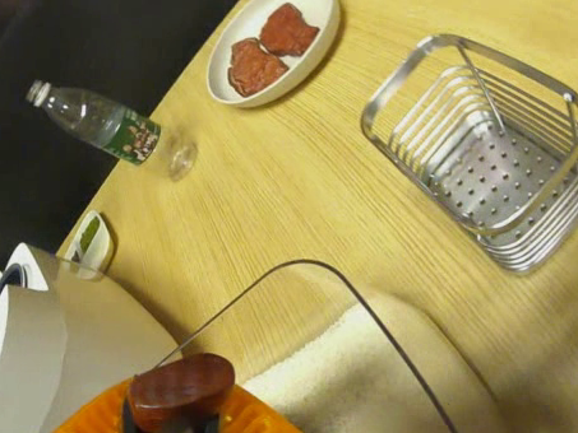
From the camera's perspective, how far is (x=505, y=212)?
0.224 metres

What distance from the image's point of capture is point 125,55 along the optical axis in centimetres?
58.8

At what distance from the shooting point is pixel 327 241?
1.050 feet

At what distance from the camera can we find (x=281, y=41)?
442 mm

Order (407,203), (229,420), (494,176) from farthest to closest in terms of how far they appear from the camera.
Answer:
1. (407,203)
2. (494,176)
3. (229,420)

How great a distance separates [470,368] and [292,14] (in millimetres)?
452

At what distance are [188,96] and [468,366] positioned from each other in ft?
1.855

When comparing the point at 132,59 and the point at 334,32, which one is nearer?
the point at 334,32

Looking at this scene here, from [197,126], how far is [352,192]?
304mm

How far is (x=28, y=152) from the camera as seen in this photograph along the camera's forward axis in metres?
0.616

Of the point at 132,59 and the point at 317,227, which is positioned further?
the point at 132,59

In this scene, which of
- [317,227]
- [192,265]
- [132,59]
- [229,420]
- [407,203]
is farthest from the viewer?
[132,59]

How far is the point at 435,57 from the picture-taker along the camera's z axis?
0.307 metres

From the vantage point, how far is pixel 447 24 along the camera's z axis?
30.7 centimetres

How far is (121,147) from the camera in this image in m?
0.430

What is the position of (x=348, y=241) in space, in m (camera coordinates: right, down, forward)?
(0.046, 0.021, 0.306)

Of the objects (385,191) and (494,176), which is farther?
(385,191)

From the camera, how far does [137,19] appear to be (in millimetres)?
554

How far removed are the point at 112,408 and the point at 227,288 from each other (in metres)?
0.264

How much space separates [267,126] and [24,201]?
0.558 m

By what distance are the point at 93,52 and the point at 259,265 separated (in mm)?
493

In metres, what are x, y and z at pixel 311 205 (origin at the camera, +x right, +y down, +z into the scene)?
(0.020, -0.010, 0.347)

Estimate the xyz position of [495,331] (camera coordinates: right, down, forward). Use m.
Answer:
(0.124, 0.073, 0.205)
